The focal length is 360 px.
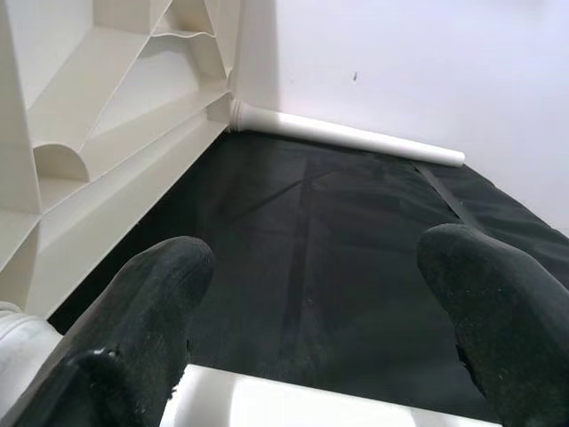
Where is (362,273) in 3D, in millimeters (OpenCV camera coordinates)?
(70, 58, 325)

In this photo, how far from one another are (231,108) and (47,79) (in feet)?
1.351

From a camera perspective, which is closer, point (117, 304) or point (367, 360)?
point (117, 304)

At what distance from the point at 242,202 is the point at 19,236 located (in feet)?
0.877

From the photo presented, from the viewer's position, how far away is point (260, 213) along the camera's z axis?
391 millimetres

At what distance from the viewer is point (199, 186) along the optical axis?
1.358ft

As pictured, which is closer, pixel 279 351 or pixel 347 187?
pixel 279 351

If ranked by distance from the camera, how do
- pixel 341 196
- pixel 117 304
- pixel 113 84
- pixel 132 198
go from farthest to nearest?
pixel 341 196 → pixel 132 198 → pixel 113 84 → pixel 117 304

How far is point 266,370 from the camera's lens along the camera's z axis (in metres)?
0.210

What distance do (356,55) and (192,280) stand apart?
574 millimetres

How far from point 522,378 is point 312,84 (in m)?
0.581

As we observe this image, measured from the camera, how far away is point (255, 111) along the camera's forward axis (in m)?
0.610

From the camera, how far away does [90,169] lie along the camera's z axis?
0.661 ft

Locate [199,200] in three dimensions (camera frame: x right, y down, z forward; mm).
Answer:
(-91, -9, 384)

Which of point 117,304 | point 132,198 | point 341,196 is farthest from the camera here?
point 341,196

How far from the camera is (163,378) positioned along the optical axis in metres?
0.069

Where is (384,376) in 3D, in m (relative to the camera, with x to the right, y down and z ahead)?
(0.061, 0.102, 0.219)

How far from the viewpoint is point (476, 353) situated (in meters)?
0.078

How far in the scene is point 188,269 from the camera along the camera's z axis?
0.269ft

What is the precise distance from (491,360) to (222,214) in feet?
1.040

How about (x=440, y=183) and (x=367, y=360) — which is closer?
(x=367, y=360)

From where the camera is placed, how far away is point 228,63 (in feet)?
1.748

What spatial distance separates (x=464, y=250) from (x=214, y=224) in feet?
0.945
